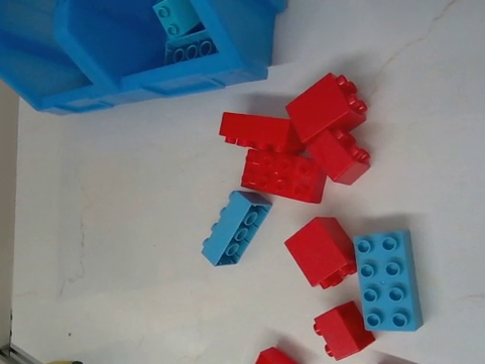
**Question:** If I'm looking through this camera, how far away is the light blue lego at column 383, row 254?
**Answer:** 10.0in

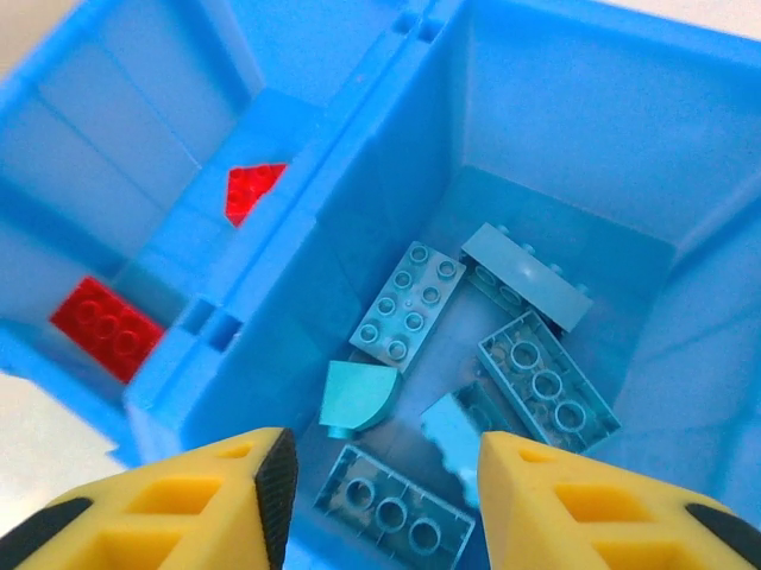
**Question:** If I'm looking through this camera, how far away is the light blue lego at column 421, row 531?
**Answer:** 7.7in

